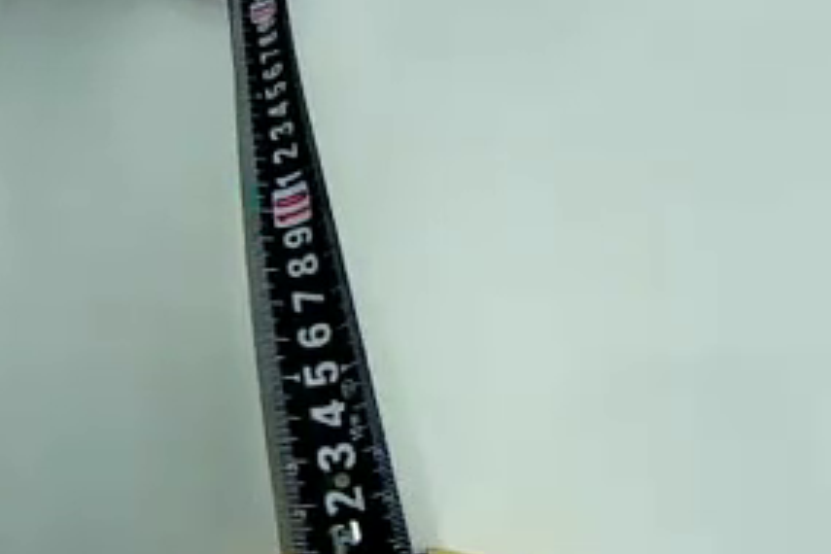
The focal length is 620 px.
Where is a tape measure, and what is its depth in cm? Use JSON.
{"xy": [330, 459], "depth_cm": 12.5}
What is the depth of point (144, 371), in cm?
15.8
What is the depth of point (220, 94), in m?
0.212
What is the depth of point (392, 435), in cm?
14.6
